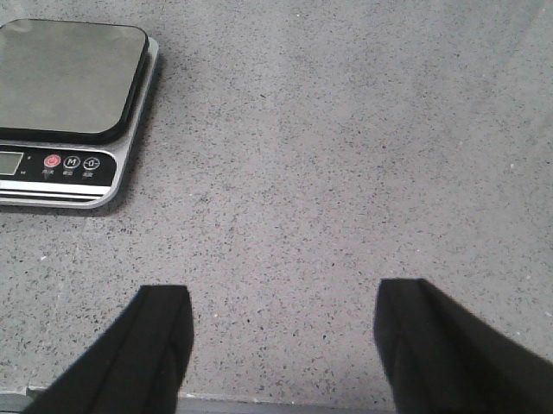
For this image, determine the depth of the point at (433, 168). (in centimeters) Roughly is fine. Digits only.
38
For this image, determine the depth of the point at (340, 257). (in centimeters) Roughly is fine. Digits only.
32
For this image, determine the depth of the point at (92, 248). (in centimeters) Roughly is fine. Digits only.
31
